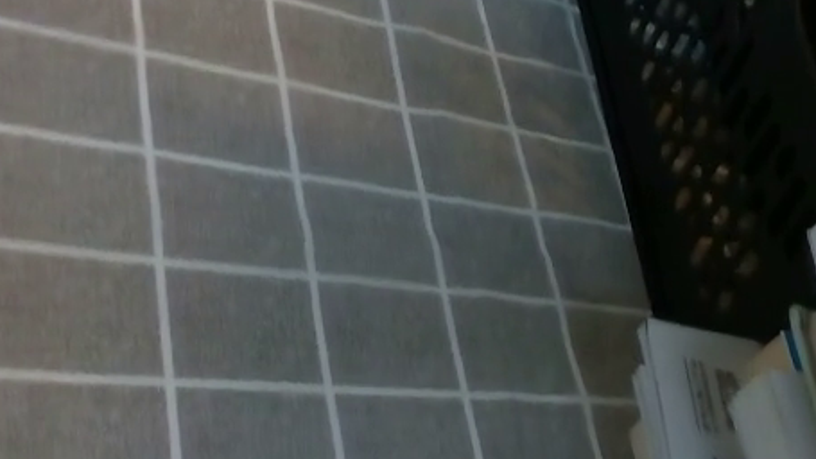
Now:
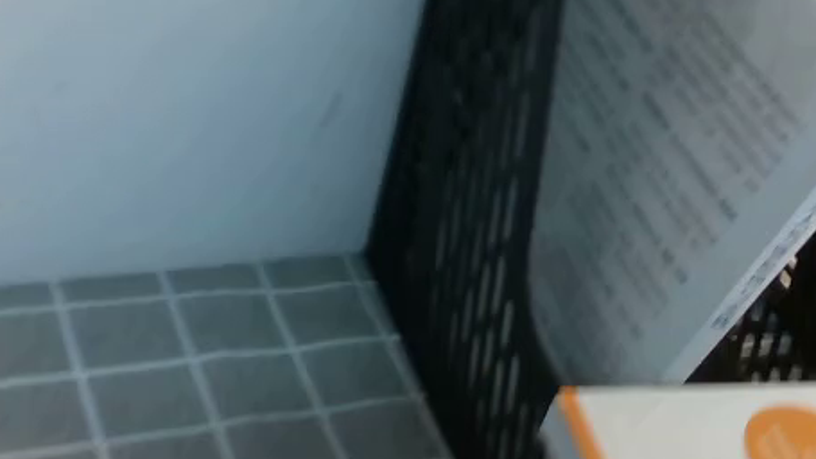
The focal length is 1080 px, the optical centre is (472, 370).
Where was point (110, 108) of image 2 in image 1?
out of view
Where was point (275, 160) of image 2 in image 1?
out of view
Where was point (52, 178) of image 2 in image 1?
out of view
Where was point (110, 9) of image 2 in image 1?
out of view
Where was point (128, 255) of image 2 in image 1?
out of view
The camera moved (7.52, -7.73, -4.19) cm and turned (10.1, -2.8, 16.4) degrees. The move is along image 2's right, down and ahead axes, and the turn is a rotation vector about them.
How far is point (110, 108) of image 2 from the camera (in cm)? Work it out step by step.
Match in image 1: out of view, so can't triangulate
Estimated depth ≈ 46.3 cm
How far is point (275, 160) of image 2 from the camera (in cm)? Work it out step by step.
Match in image 1: out of view, so can't triangulate
Estimated depth ≈ 52.9 cm
